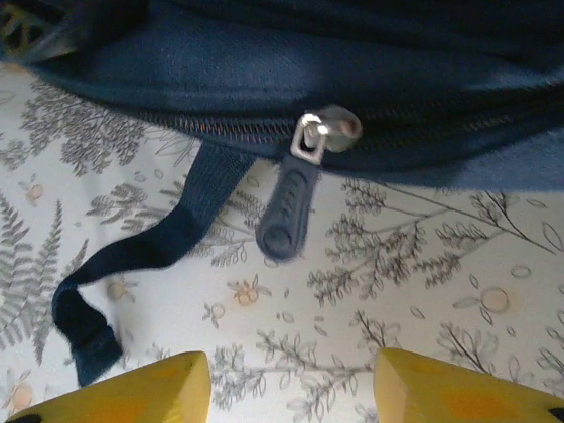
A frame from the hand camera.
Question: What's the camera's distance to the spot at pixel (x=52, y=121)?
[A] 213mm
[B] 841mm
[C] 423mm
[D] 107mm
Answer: A

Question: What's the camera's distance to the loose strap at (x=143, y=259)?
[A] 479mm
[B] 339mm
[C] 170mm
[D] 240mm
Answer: C

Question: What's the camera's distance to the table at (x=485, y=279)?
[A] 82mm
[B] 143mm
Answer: B

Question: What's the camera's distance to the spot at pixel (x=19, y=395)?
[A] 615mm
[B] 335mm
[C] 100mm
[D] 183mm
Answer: D

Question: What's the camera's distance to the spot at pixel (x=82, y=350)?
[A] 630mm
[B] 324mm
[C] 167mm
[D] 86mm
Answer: C

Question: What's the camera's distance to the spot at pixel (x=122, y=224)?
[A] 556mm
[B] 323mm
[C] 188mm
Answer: C

